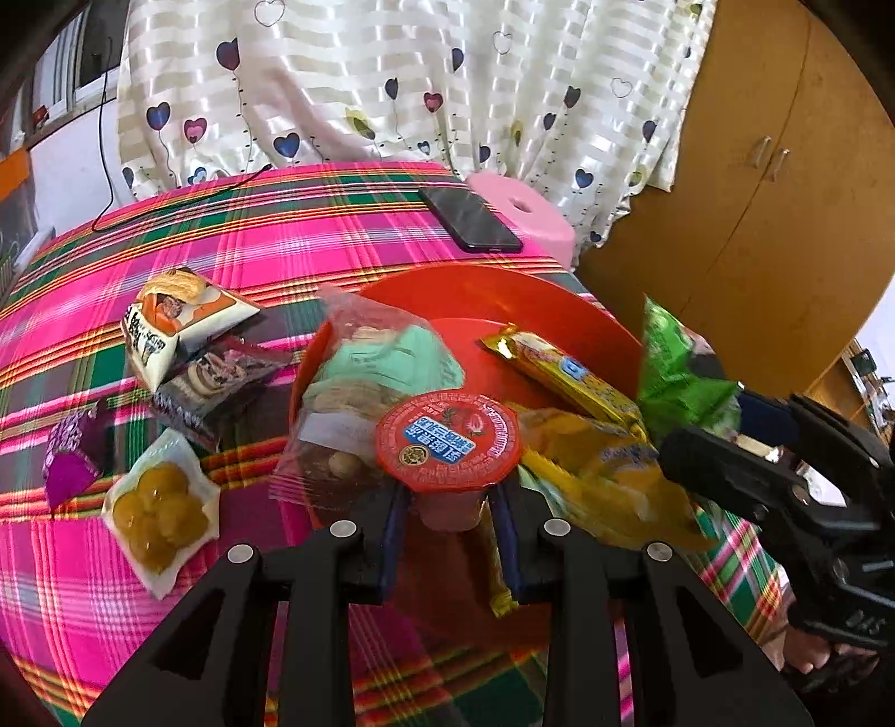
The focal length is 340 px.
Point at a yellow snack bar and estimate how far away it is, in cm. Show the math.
Position in the image: (565, 375)
Edge pixels: (561, 396), (582, 365)
Span in pixels = sqrt((582 - 561)**2 + (396 - 365)**2) = 37 px
True span ~ 2.3 cm
Depth = focal length * true span / span in pixels = 340 * 2.3 / 37 = 21.1 cm
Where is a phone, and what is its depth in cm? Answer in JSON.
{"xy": [470, 218], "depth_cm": 37.3}
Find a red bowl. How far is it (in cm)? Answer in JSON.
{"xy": [476, 291], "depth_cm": 23.3}
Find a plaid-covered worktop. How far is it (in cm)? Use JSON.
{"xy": [347, 235], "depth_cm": 31.5}
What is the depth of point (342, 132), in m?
0.45
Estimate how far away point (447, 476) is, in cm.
9.4
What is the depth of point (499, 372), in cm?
22.7
